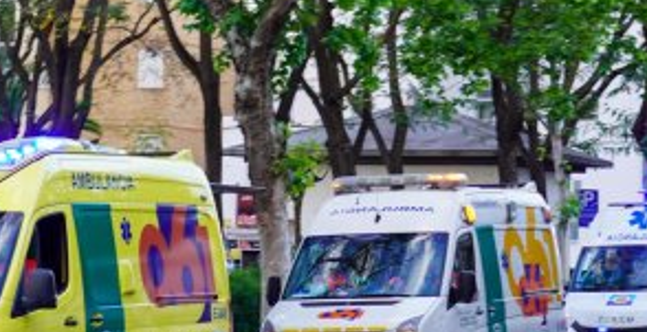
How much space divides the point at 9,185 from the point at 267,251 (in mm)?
11896

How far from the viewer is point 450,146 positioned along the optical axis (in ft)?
196

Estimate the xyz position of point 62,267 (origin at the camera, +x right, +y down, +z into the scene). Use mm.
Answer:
(-2058, 799, 18345)

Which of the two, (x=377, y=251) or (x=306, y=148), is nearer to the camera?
(x=377, y=251)

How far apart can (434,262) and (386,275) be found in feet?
1.75

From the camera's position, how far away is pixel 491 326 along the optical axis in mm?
25215

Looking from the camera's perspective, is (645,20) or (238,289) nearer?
(238,289)

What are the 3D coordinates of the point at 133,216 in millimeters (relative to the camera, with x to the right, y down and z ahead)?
(-1603, 426, 19586)

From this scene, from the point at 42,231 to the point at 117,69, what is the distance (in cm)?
4453

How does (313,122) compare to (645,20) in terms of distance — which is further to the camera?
(313,122)

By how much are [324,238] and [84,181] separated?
21.2 feet

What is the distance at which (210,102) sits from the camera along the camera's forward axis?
38.3 metres

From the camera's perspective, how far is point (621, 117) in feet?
169

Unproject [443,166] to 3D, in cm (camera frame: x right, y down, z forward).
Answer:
(312, 0, 6041)

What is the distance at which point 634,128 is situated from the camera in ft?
159

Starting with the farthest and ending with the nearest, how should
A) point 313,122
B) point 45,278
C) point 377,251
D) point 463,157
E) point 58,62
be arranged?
point 313,122, point 463,157, point 58,62, point 377,251, point 45,278

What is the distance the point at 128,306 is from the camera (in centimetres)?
1932

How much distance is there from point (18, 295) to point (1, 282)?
0.55 ft

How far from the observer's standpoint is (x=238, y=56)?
28869mm

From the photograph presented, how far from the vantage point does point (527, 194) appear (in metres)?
27.3

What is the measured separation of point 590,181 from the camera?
77.3 meters

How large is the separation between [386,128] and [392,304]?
36959mm

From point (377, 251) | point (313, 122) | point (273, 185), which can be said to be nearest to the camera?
point (377, 251)
